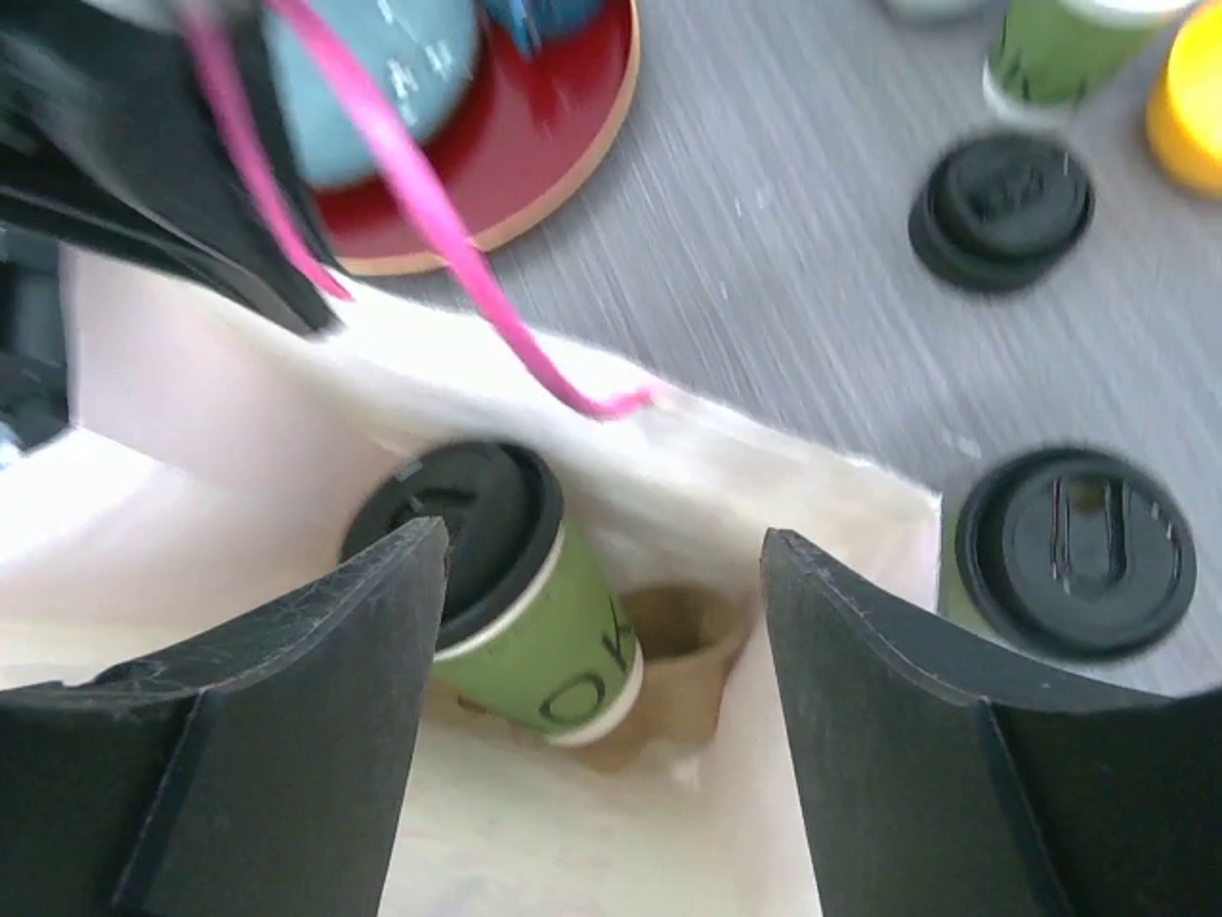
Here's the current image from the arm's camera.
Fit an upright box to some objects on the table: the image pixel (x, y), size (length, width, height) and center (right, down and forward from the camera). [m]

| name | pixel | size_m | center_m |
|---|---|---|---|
| black round lid | [997, 213] | [0.081, 0.080, 0.046] | [0.212, -0.133, 0.414] |

